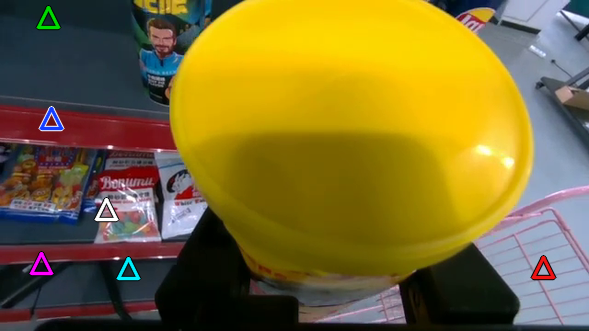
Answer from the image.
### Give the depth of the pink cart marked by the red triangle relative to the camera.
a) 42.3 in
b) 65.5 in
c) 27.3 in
b

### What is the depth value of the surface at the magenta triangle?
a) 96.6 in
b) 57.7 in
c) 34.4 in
c

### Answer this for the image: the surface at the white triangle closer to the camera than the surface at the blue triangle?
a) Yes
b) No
b

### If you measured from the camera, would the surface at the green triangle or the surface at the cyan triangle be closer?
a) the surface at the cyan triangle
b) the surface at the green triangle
b

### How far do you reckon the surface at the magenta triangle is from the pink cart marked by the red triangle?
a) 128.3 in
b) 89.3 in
b

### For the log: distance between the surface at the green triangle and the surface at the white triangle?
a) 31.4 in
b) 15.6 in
b

